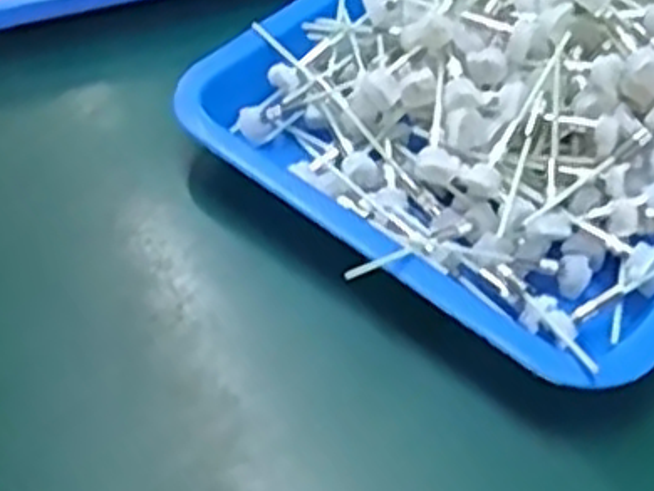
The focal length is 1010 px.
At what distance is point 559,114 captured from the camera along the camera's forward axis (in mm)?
456

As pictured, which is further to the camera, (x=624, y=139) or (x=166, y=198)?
(x=166, y=198)

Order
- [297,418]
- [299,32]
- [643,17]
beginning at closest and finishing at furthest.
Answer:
[297,418] → [643,17] → [299,32]

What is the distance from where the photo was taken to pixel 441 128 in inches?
17.71

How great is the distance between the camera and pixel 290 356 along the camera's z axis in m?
0.44

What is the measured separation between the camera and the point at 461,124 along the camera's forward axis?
1.482 ft

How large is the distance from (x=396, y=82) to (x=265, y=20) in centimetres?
10.1

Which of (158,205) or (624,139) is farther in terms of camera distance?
(158,205)

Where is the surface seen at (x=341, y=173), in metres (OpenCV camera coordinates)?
(0.007, -0.034, 0.471)

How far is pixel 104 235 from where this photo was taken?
497mm

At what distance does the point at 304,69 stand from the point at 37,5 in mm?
164

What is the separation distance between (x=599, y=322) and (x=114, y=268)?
0.23m

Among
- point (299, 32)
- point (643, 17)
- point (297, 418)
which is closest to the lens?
point (297, 418)

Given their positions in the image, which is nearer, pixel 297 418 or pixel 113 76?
pixel 297 418

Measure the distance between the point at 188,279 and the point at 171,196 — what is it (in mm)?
55

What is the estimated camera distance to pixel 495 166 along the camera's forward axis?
446mm

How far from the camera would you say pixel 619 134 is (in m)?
0.45

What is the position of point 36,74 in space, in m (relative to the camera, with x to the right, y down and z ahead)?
(-0.162, -0.096, 0.565)

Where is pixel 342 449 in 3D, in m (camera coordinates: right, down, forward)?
(0.006, 0.082, 0.408)

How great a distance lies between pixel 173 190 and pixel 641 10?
9.70 inches

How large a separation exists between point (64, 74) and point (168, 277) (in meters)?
0.16

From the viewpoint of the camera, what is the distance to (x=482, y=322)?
1.340 ft

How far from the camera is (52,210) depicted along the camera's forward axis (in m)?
0.52
